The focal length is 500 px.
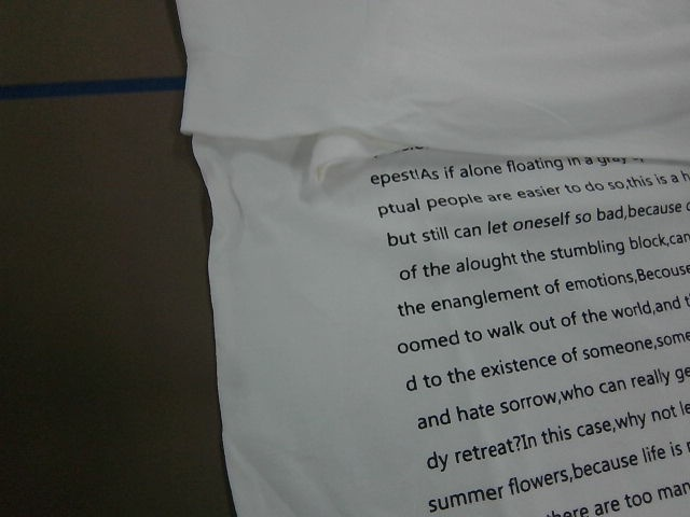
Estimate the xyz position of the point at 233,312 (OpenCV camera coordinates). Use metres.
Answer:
(-0.065, 0.030, 0.292)

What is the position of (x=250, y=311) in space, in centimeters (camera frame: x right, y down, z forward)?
(-5.6, 3.0, 29.4)

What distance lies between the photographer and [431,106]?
0.342 m

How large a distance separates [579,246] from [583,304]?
1.57 inches

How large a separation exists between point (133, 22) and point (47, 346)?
213 millimetres

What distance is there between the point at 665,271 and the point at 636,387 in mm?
85

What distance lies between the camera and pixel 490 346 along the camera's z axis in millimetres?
312

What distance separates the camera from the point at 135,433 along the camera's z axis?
0.269m

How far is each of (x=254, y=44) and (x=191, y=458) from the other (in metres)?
0.261

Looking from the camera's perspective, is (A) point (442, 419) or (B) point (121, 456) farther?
(A) point (442, 419)

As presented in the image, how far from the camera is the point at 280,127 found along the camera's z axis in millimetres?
317

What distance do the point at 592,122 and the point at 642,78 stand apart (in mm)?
64

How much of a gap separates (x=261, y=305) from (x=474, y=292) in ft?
0.441

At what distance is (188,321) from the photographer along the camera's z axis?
0.943 ft

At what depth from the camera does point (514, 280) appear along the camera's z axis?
32.6 cm

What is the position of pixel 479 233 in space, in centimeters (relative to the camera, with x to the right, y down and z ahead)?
(8.7, -1.9, 32.8)

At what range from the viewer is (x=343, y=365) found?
0.967 ft

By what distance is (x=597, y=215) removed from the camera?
1.125ft

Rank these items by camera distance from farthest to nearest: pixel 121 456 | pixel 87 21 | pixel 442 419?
pixel 87 21
pixel 442 419
pixel 121 456

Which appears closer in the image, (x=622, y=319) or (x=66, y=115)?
(x=66, y=115)

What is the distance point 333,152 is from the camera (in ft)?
1.037

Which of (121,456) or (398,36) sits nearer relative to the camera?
(121,456)

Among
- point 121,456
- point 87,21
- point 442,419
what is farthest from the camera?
point 87,21
